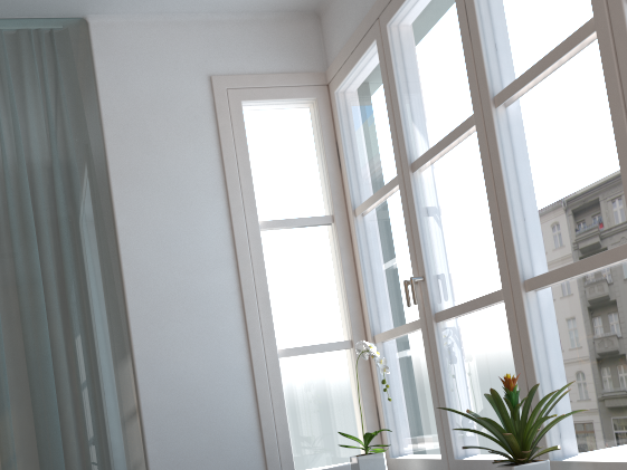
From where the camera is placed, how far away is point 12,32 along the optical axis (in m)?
3.99

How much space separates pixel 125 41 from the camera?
410cm

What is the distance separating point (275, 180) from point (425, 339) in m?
28.8

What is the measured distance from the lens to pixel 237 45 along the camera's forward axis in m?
4.21

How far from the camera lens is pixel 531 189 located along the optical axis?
33.8m

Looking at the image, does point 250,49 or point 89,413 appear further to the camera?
point 250,49

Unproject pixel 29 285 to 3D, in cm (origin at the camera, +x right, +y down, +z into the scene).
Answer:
(-106, 19, 381)

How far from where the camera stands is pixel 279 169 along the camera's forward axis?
106ft

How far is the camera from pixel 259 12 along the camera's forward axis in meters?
4.25

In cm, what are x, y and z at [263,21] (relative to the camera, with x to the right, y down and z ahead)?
(-20, -89, 427)

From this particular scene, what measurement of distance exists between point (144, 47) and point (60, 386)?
54.8 inches

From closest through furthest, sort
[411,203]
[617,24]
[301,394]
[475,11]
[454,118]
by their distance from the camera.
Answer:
[617,24] < [475,11] < [411,203] < [454,118] < [301,394]

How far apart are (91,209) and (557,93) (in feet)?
76.6

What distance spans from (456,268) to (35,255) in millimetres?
23657

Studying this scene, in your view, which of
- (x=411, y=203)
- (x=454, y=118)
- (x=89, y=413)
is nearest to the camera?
(x=411, y=203)

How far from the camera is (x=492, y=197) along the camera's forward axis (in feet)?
9.34

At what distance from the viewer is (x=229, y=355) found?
12.9 feet

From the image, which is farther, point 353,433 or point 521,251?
point 353,433

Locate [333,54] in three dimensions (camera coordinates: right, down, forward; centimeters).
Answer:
(9, -75, 419)

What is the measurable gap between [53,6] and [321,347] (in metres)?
1.67

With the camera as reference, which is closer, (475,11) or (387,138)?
(475,11)

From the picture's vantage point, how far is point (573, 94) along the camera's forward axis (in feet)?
84.2

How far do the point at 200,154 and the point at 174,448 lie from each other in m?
1.18
